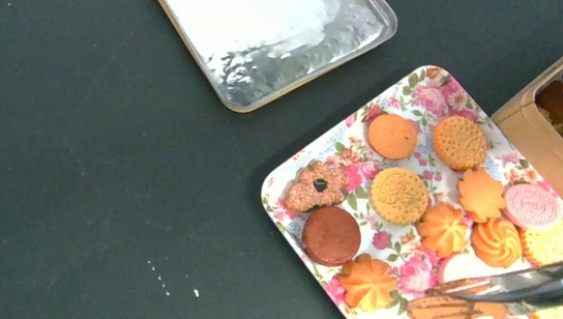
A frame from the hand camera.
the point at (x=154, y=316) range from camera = 30.9 cm
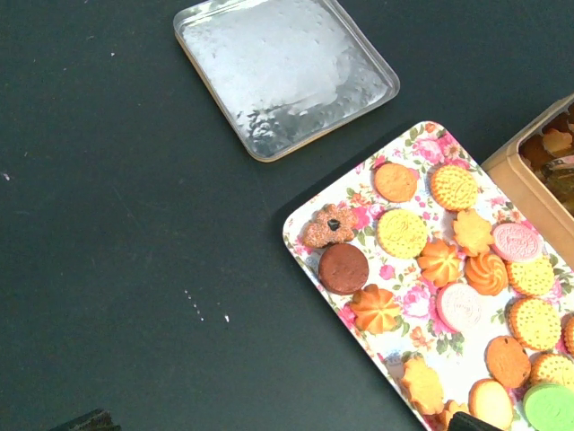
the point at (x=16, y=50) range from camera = 36.9 cm
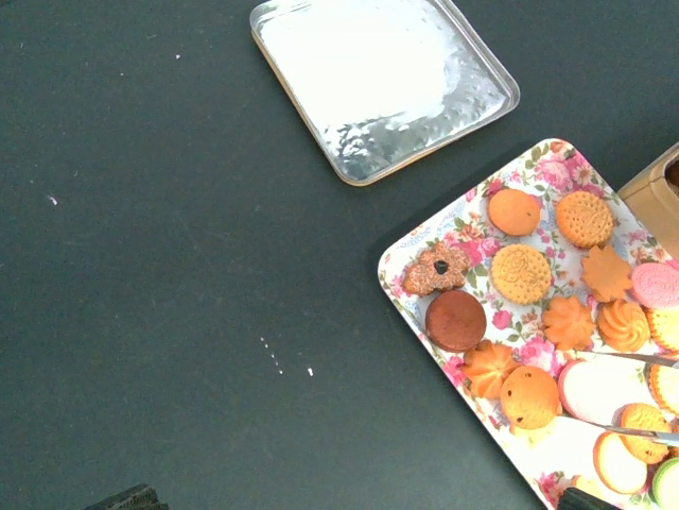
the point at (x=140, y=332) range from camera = 32.5 cm
